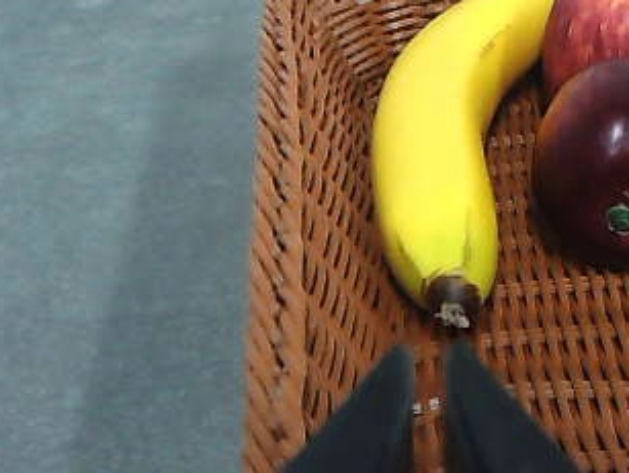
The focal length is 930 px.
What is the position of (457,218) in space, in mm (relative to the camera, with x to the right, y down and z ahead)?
(40, -5, 261)

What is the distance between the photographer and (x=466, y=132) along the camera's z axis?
29.8cm

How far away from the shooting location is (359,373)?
0.775 feet

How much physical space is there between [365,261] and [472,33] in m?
0.111

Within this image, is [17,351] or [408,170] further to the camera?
[17,351]

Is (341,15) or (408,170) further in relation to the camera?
(341,15)

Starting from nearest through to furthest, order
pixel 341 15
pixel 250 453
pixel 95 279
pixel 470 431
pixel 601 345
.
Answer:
1. pixel 470 431
2. pixel 250 453
3. pixel 601 345
4. pixel 95 279
5. pixel 341 15

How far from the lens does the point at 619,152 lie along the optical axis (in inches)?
10.26

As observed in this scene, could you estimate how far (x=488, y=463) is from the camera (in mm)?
90

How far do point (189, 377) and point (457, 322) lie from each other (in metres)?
0.089

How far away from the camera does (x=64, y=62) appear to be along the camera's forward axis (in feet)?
1.545

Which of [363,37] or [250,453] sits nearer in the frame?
[250,453]

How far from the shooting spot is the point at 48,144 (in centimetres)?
40.8

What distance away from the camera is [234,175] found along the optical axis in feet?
1.228

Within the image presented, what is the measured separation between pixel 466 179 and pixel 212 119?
0.167m

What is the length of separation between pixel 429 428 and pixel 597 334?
65mm

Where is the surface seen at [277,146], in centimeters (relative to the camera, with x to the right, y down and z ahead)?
(-1.1, -2.6, 27.3)

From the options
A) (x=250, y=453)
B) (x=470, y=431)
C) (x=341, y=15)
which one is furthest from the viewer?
(x=341, y=15)

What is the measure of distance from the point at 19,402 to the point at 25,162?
13.7 centimetres

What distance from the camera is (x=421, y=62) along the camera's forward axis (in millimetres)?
326

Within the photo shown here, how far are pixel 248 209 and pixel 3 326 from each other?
91 millimetres

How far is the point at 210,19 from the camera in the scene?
49.7cm

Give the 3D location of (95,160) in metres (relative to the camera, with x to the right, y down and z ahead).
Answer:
(-0.089, -0.032, 0.395)
